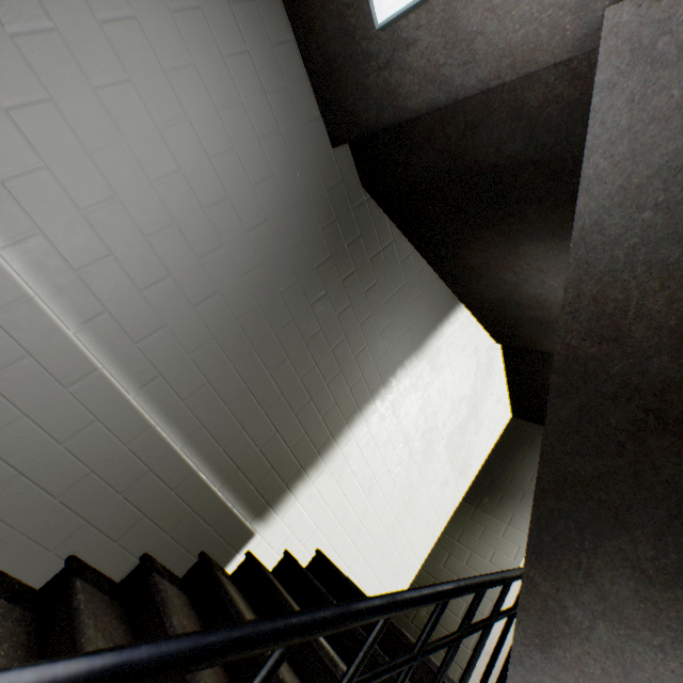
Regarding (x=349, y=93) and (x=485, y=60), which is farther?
(x=349, y=93)

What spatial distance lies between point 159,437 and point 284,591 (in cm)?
126

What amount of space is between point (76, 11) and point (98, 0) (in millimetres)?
109

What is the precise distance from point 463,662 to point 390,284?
368cm

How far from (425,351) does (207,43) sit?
278 centimetres

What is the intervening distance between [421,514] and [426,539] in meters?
0.44

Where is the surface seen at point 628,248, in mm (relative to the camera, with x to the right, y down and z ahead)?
(945, -308, 1126)

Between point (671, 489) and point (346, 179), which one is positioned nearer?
point (671, 489)

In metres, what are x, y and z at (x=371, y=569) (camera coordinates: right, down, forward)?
(0.30, 2.27, 3.40)

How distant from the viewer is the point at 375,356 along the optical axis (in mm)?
2918

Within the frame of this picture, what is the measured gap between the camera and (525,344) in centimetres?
411

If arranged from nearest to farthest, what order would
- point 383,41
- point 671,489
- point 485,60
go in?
point 671,489 → point 485,60 → point 383,41

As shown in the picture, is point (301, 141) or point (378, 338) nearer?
point (301, 141)

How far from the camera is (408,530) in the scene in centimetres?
376

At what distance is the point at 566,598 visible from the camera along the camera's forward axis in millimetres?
1396

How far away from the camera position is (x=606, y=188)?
115 cm

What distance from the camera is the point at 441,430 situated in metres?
3.90

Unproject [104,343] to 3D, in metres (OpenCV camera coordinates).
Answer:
(-1.11, 0.01, 1.60)

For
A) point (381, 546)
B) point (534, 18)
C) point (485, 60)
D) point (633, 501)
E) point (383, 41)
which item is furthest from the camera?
point (381, 546)

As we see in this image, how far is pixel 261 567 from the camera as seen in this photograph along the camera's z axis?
221cm

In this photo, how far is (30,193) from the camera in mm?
1355

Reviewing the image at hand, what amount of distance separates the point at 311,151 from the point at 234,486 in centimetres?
220

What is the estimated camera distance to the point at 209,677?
4.53 feet
